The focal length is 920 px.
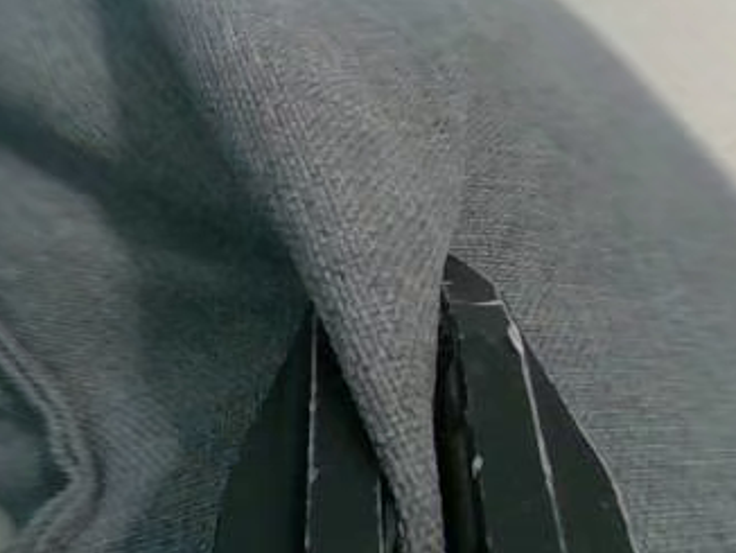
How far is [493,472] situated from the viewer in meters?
0.07

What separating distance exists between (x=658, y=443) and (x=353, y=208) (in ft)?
0.17

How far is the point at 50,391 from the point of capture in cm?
12.1

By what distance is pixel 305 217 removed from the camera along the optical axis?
0.09 meters

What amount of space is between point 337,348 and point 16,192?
8.4 centimetres

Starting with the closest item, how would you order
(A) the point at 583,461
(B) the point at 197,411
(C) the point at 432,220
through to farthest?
(A) the point at 583,461, (C) the point at 432,220, (B) the point at 197,411

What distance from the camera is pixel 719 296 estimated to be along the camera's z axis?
0.13 m

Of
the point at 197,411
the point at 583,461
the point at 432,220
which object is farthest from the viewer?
the point at 197,411

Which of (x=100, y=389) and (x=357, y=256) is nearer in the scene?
(x=357, y=256)

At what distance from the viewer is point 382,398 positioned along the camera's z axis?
7.7 cm

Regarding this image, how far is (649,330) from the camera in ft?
0.41

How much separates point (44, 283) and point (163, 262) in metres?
0.02

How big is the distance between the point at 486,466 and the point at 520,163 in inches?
3.05

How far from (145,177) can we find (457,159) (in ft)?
0.15

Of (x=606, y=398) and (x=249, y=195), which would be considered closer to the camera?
(x=249, y=195)

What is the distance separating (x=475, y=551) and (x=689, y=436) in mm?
56

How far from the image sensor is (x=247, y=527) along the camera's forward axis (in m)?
0.07

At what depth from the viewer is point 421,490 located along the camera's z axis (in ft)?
0.24

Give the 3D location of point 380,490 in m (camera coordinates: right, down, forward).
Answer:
(0.001, 0.016, 0.073)

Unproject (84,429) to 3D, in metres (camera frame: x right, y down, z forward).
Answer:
(-0.036, 0.020, 0.117)

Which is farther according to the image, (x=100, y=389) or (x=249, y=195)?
(x=100, y=389)

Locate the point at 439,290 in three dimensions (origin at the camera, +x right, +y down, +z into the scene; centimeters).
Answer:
(0.7, 0.1, 8.9)

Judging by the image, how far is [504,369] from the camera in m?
0.08
